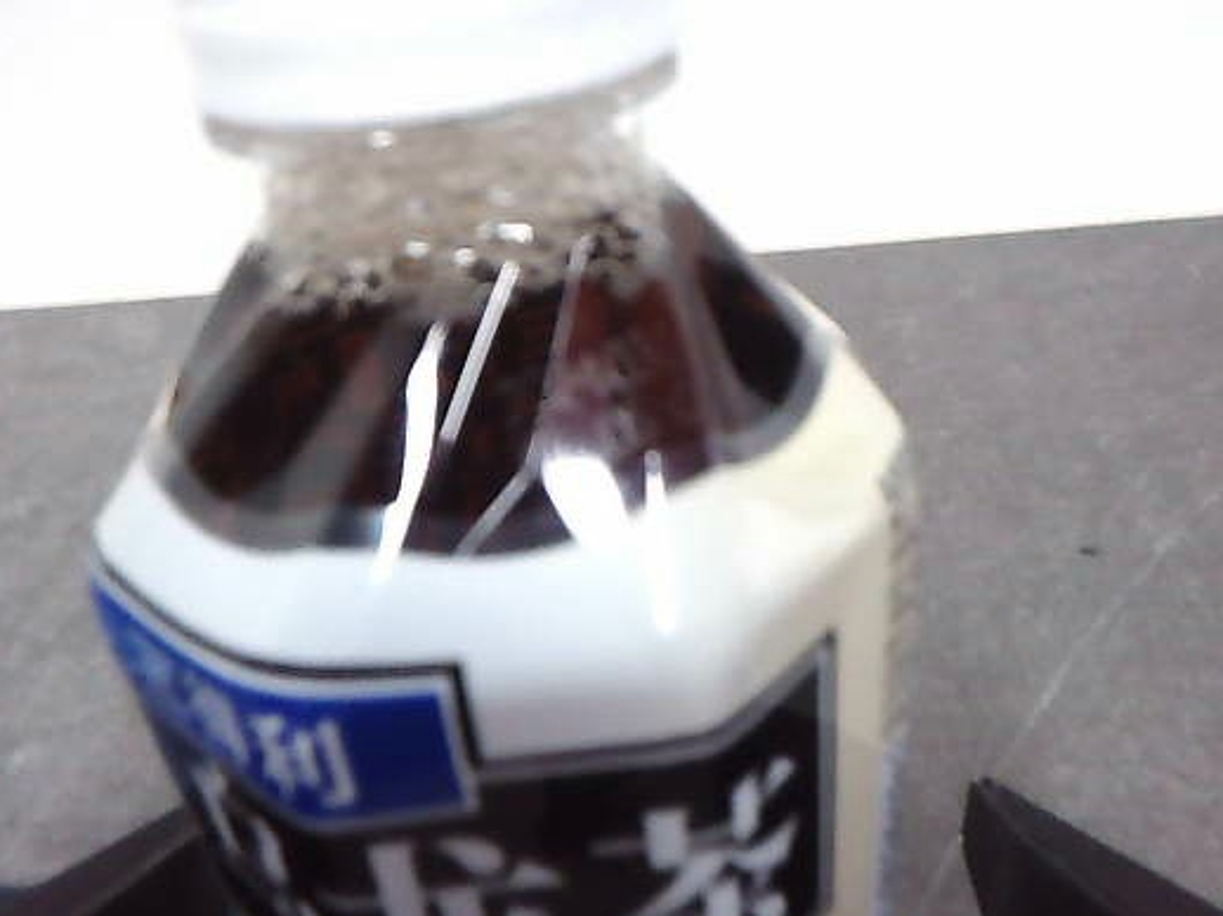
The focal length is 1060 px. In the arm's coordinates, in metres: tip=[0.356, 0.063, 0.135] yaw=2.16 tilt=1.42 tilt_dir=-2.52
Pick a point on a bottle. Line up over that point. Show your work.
Bottle: at (511, 711)
Where the gripper would land: (608, 819)
Gap right in the picture ≈ 0.003 m
Gap up in the picture ≈ -0.044 m (as if seen from straight overhead; perspective puts the point's pixel above the landing spot)
Picture right, in the arm's axes = (cos(yaw), sin(yaw)) = (cos(2.16), sin(2.16)) = (-0.556, 0.831)
Picture up, in the arm's axes = (-sin(yaw), cos(yaw)) = (-0.831, -0.556)
Move = gap right · picture right + gap up · picture up = 0.003 · (-0.556, 0.831) + (-0.044) · (-0.831, -0.556) = (0.035, 0.027) m
Goal = tip + move = (0.356, 0.063) + (0.035, 0.027) = (0.391, 0.090) m
Distance to move = √(0.035² + 0.027²) = 0.044 m
Lined up before moving (within 0.02 m)? 0.044 ≥ 0.02, so no
